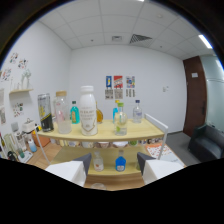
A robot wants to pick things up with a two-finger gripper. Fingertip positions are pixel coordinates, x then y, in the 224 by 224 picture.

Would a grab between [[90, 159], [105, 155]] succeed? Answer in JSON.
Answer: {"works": true}

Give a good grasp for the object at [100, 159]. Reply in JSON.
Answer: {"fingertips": [[91, 159], [105, 156]]}

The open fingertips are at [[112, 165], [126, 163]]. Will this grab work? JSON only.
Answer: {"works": false, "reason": "misses"}

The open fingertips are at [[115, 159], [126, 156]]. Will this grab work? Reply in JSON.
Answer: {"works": true}

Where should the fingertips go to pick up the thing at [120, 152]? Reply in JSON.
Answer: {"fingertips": [[114, 158], [127, 156]]}

